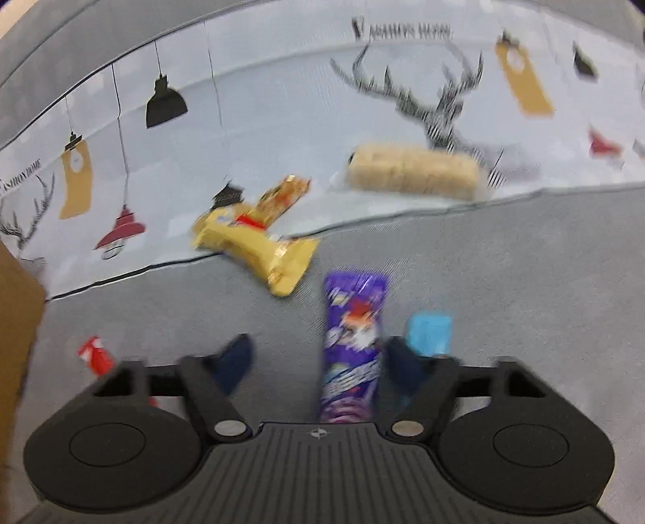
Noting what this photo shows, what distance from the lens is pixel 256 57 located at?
0.887 feet

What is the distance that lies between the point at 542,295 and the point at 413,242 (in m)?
0.097

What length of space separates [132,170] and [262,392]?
12.25 inches

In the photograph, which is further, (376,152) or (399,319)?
(376,152)

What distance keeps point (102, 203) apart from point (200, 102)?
0.177m

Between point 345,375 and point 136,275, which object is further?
point 136,275

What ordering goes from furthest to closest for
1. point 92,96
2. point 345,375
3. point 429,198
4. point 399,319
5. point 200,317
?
1. point 92,96
2. point 429,198
3. point 200,317
4. point 399,319
5. point 345,375

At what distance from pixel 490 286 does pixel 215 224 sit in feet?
0.666

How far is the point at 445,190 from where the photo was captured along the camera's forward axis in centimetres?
22.4

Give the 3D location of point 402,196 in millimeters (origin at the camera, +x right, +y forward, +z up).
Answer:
(67, 234, 60)

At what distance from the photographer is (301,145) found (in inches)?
11.24

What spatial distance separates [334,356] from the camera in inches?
5.41

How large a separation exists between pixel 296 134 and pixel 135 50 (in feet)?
0.830

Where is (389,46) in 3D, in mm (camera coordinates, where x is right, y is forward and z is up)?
(79, 267, 254)

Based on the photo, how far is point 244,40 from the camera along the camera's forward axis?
0.261 m

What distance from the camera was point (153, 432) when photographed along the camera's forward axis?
0.050 metres

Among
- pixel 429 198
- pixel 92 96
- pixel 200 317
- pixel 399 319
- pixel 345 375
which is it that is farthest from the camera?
pixel 92 96

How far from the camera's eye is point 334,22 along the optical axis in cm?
25.6

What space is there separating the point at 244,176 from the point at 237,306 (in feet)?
0.501

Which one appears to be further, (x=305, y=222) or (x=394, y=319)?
(x=305, y=222)

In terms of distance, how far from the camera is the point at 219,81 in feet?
0.910

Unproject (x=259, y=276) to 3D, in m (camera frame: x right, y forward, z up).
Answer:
(-0.041, 0.201, -0.004)

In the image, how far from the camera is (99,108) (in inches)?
10.78
